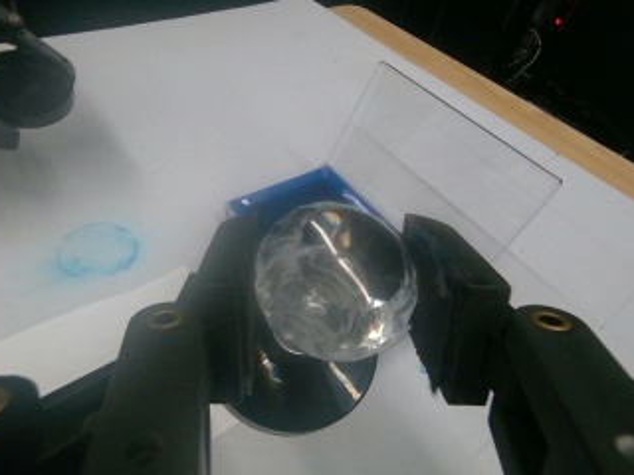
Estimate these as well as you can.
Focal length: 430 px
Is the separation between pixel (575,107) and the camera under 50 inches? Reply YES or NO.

NO

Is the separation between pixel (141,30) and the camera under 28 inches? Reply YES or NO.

YES

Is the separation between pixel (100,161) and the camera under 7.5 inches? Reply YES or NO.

NO

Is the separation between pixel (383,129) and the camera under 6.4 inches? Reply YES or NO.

NO

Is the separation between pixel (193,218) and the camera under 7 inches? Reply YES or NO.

NO

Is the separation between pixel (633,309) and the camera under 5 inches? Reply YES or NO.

NO

